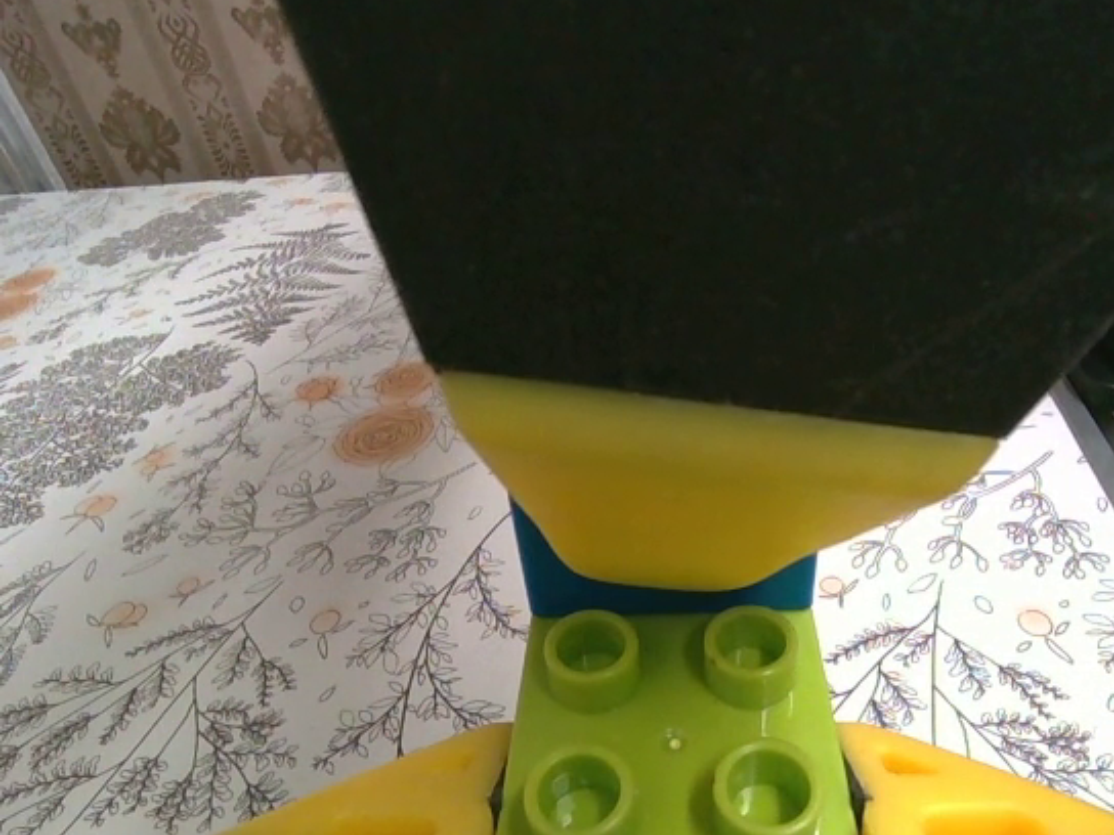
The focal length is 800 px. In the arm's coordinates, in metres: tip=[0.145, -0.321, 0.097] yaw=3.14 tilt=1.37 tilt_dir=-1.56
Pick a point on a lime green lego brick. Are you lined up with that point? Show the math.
Lime green lego brick: at (676, 831)
Spot straight below the gripper: (677, 767)
Error right in the picture ≈ 0.001 m
Error up in the picture ≈ -0.018 m
Picture right, in the arm's axes = (cos(yaw), sin(yaw)) = (cos(3.14), sin(3.14)) = (-1.000, 0.002)
Picture up, in the arm's axes = (-sin(yaw), cos(yaw)) = (-0.002, -1.000)
Move = error right × picture right + error up × picture up = 0.001 × (-1.000, 0.002) + (-0.018) × (-0.002, -1.000) = (-0.001, 0.018) m
New position = tip + move = (0.145, -0.321) + (-0.001, 0.018) = (0.144, -0.303) m
Distance to move = √((-0.001)² + 0.018²) = 0.018 m
Lined up (within 0.02 m)? 0.018 < 0.02, so yes
